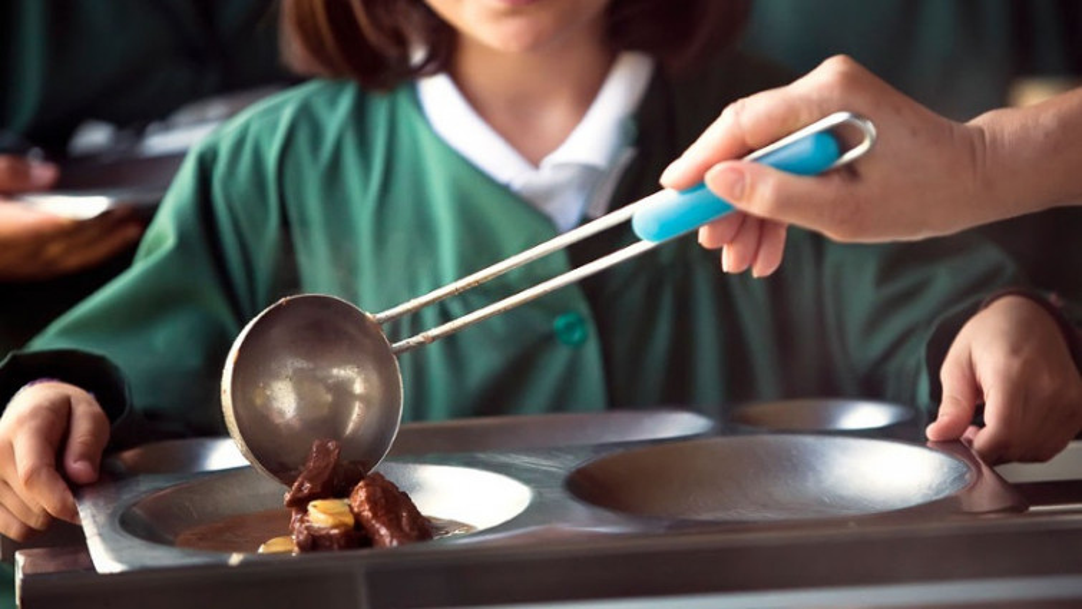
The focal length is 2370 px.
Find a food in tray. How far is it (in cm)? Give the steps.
Pixel: (346, 509)
Edges: (285, 500), (432, 523)
Apparent size = sqrt((432 - 285)^2 + (523 - 500)^2) = 149 px
Real size: about 5.9 cm
Depth = focal length * real size / apparent size = 2370 * 5.9 / 149 = 93.8 cm
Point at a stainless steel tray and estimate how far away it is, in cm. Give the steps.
Pixel: (581, 492)
Edges: (86, 520), (996, 477)
Apparent size = sqrt((996 - 86)^2 + (520 - 477)^2) = 911 px
Real size: about 40.0 cm
Depth = focal length * real size / apparent size = 2370 * 40.0 / 911 = 104.1 cm
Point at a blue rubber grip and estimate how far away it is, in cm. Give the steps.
Pixel: (715, 207)
Edges: (635, 232), (837, 141)
Apparent size = sqrt((837 - 635)^2 + (232 - 141)^2) = 222 px
Real size: about 8.9 cm
Depth = focal length * real size / apparent size = 2370 * 8.9 / 222 = 95.0 cm
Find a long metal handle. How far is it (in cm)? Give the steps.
Pixel: (588, 232)
Edges: (377, 323), (867, 121)
Apparent size = sqrt((867 - 377)^2 + (323 - 121)^2) = 530 px
Real size: about 22.4 cm
Depth = focal length * real size / apparent size = 2370 * 22.4 / 530 = 100.2 cm
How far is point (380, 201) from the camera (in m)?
1.194
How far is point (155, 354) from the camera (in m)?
1.162
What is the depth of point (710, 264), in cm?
120.9
